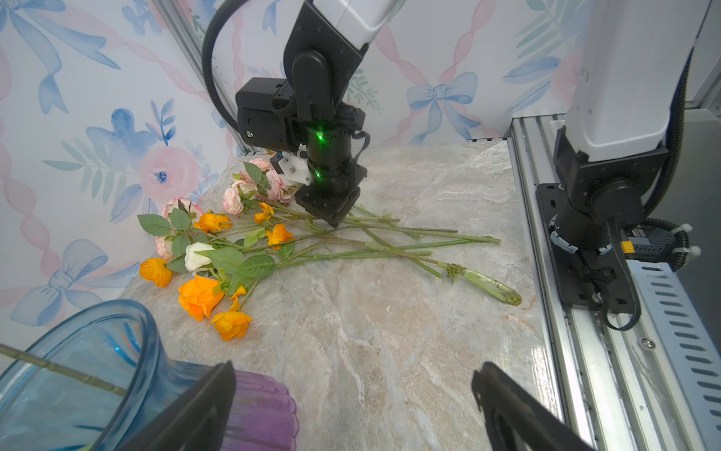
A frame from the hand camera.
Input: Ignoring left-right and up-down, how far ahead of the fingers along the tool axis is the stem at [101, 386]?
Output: The forward distance from the fingertips along the gripper's axis to the stem at [101, 386] is 4.8 centimetres.
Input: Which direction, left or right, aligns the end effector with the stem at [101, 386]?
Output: The lateral correction needed for the stem at [101, 386] is to the left.
